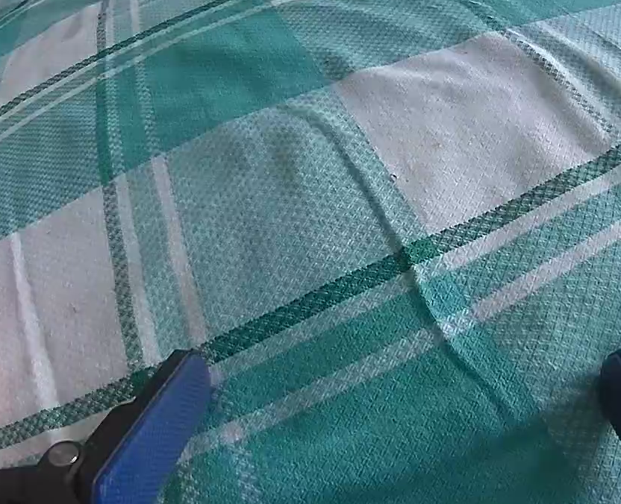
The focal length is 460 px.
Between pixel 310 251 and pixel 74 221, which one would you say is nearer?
pixel 310 251

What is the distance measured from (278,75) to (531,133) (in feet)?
0.320

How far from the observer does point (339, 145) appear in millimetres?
147

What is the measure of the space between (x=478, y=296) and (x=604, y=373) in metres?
0.039

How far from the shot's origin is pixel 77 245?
0.148 meters

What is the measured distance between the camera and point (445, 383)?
10.4 cm

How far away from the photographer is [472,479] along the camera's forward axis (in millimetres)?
92

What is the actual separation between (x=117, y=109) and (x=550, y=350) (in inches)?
7.28

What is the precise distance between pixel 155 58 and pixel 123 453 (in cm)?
17.7

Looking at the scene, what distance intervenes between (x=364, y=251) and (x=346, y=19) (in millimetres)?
116

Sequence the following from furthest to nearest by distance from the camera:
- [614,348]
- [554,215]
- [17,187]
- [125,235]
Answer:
[17,187] → [125,235] → [554,215] → [614,348]

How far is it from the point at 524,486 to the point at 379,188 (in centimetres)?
9.2

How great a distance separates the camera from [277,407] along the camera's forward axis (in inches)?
4.34

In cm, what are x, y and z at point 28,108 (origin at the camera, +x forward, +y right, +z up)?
(19.9, -15.1, 6.9)

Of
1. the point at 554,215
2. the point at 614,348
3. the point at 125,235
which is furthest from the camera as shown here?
the point at 125,235

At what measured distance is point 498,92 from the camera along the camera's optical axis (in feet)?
0.484

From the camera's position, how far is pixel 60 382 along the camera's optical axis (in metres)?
0.124

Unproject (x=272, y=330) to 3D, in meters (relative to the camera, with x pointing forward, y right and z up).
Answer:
(0.120, -0.010, -0.021)

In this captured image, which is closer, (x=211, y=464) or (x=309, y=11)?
(x=211, y=464)

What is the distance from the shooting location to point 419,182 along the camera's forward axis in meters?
0.134

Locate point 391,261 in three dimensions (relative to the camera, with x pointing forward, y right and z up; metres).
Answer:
(0.123, 0.022, -0.003)

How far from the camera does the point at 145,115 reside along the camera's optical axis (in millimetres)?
174

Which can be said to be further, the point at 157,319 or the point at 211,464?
the point at 157,319
